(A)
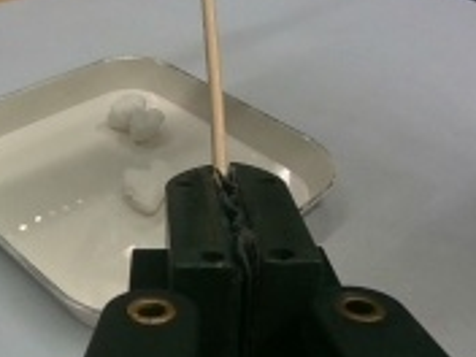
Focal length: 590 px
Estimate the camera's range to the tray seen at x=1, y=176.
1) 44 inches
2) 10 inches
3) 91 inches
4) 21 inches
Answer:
2
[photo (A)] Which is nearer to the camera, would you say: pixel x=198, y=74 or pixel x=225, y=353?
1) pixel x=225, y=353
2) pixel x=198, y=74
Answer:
1
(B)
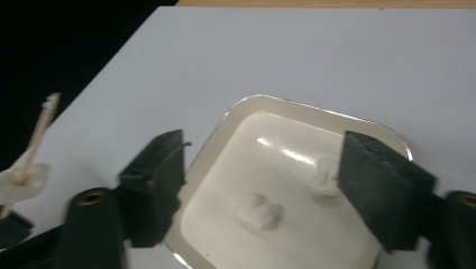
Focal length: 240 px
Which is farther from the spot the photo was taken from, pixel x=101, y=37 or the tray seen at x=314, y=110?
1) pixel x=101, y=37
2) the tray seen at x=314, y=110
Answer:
1
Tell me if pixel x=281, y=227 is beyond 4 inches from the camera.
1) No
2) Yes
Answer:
2
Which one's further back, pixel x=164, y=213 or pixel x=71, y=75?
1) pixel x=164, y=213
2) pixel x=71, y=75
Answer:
2
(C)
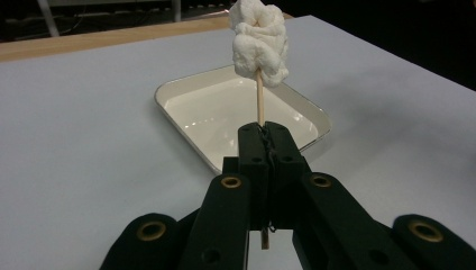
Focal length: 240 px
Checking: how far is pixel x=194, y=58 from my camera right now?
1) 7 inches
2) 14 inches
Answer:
2
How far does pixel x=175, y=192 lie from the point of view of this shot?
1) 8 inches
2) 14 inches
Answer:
1
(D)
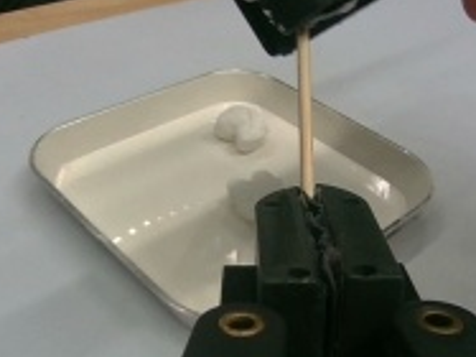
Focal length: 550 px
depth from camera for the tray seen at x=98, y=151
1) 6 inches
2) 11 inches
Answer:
2
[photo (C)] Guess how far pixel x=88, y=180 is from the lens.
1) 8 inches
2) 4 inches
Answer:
1
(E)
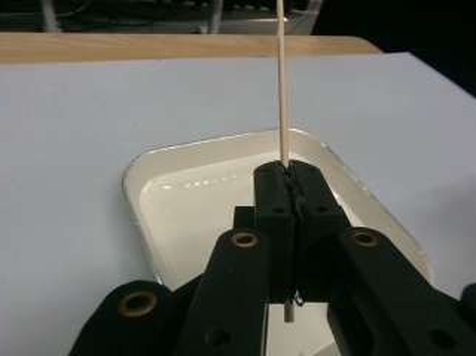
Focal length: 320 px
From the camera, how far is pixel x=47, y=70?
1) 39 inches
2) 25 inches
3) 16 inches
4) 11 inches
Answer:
4
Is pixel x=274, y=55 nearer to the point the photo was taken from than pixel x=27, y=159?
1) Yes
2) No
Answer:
2
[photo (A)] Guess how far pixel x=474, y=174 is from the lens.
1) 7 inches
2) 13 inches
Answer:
2
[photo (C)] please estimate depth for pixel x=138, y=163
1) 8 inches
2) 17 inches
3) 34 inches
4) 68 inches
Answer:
1
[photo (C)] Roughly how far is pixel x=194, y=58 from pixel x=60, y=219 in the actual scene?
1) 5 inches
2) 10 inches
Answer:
2
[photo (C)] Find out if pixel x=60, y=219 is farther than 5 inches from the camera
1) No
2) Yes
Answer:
2
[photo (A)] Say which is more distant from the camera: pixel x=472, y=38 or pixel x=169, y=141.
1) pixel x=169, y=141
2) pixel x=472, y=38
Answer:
2
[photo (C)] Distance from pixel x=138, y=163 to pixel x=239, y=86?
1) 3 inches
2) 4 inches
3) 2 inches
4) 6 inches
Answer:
4
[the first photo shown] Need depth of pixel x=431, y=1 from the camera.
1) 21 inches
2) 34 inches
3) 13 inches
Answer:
1
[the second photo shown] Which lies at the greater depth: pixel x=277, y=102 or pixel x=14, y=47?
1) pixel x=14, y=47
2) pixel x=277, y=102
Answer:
1
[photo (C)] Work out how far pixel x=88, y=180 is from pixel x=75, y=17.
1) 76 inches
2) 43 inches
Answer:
1
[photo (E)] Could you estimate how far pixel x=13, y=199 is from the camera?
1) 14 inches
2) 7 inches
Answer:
2
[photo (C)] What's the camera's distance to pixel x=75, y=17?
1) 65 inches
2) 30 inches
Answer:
1
